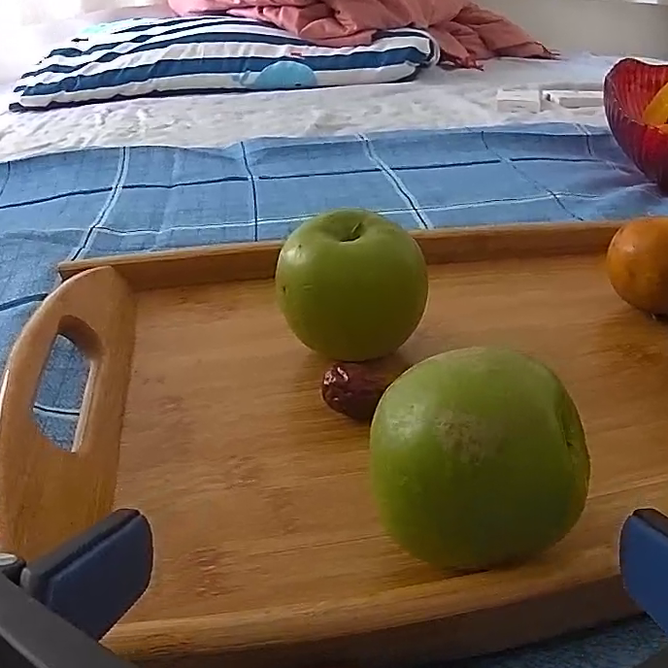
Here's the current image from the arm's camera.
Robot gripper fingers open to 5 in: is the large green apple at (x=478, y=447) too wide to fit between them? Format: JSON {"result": false}
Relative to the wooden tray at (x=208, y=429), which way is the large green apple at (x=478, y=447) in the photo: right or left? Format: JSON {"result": "right"}
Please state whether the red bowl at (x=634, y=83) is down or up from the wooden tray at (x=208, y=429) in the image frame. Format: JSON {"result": "up"}
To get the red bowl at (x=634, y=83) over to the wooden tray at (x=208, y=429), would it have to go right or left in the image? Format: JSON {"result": "left"}
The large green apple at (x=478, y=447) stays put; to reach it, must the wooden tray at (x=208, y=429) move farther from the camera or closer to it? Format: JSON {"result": "closer"}
